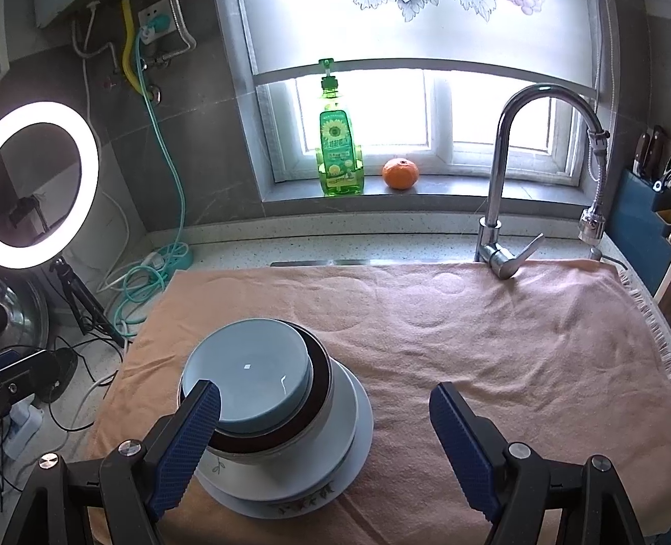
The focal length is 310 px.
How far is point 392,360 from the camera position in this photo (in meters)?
0.365

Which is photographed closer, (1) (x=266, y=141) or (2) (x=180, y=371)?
(2) (x=180, y=371)

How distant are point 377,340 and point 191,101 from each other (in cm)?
57.0

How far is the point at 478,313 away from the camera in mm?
410

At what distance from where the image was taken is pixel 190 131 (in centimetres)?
56.5

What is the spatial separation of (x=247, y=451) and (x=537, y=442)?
0.299m

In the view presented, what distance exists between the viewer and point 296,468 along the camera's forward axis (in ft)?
0.752

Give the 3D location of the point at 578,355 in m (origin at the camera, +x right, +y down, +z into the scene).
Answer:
(0.334, 0.104, 0.325)

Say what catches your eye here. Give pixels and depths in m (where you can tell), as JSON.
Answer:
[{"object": "orange", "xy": [400, 174], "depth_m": 0.607}, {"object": "green soap bottle", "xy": [340, 150], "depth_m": 0.571}, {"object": "knife holder", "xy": [648, 216]}, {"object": "blue-grey bowl", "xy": [245, 374], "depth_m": 0.250}, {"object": "faucet", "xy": [500, 175], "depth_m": 0.409}]

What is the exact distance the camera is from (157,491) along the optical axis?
2.22 inches

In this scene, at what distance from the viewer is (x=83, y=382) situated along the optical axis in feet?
1.360

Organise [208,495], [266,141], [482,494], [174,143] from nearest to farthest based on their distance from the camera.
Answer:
[482,494] → [208,495] → [174,143] → [266,141]

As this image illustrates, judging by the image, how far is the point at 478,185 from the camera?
0.634m

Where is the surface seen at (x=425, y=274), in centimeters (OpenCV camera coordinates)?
(14.4, 0.2, 49.2)

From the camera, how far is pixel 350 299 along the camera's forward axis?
46.4 cm

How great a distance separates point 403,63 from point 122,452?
665 mm

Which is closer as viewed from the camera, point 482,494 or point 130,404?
point 482,494

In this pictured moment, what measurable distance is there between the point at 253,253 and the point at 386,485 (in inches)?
20.85
